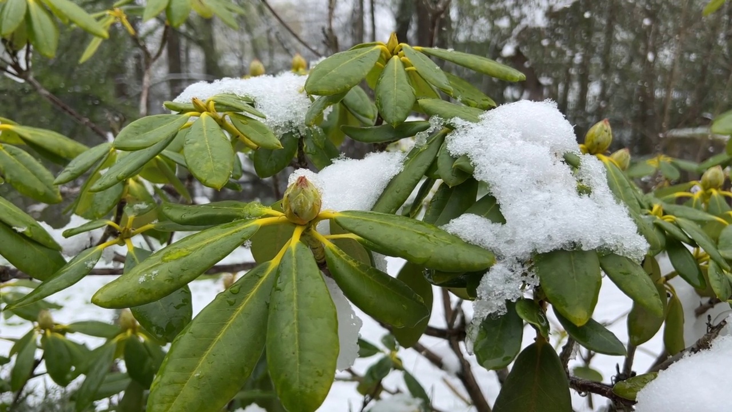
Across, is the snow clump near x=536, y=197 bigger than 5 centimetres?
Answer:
yes
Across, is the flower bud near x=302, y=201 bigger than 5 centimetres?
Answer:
no
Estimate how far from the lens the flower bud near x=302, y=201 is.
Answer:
About 33.8 centimetres from the camera.
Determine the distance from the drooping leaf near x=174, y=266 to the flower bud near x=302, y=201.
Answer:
~7.9 centimetres
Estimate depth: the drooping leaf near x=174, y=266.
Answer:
I'd say 31.3 centimetres.
